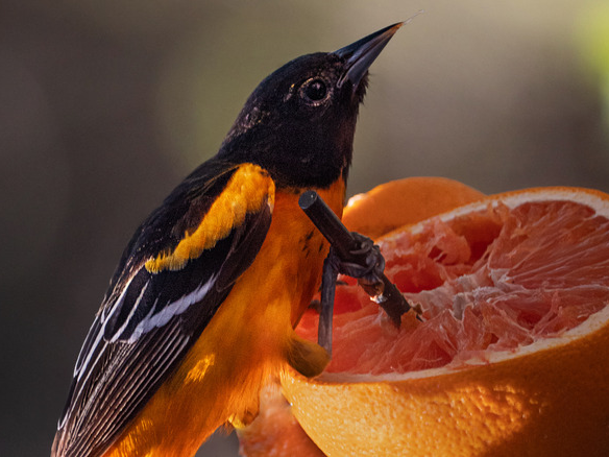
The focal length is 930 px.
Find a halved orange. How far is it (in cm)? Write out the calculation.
Pixel: (405, 203)
Edges: (343, 218), (482, 193)
Apparent size = sqrt((482 - 343)**2 + (218 - 193)**2) = 141 px
Physical size ~ 3.0 cm
Depth = focal length * physical size / apparent size = 930 * 3.0 / 141 = 19.8 cm
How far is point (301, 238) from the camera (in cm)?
18.0
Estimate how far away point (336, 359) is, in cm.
17.2
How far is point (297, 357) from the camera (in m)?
0.171
